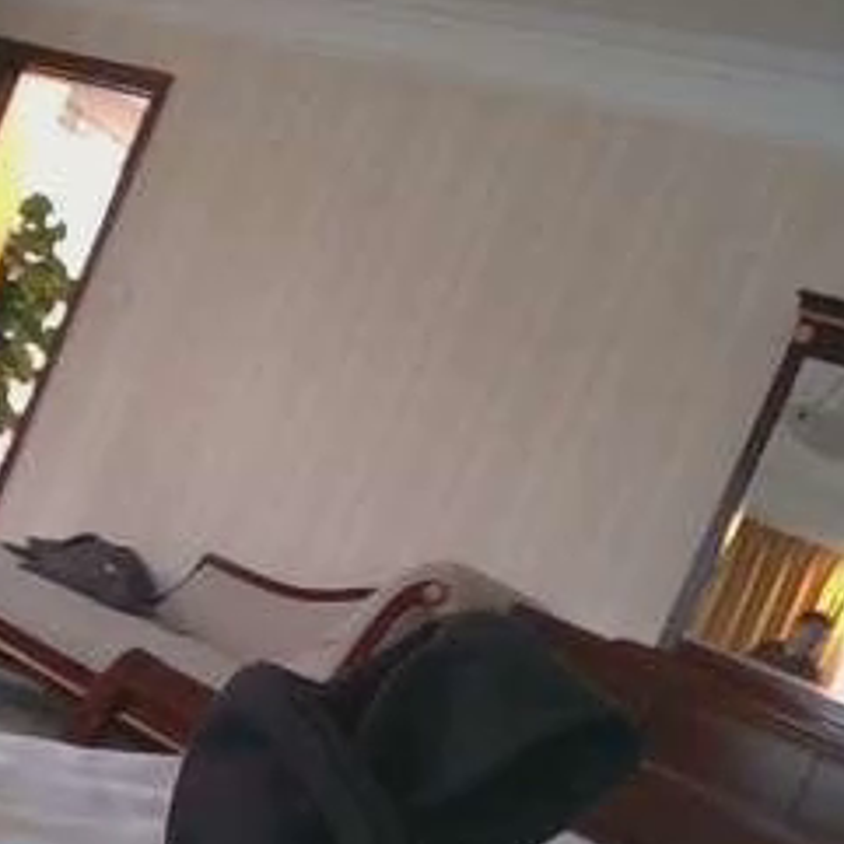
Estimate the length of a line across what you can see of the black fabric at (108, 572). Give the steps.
Real span ≈ 45.4 cm
Edges: (29, 541), (160, 593)
Apparent span = √((160 - 29)² + (593 - 541)²) = 141 px
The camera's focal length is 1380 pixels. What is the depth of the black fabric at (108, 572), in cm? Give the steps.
Depth = focal length · real span / apparent span = 1380 · 45.4 / 141 = 444.3 cm
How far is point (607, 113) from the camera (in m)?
3.943
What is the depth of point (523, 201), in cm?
402.6
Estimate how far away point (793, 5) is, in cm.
338.7
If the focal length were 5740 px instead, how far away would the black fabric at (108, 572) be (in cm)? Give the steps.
Depth = focal length · real span / apparent span = 5740 · 45.4 / 141 = 1848.2 cm
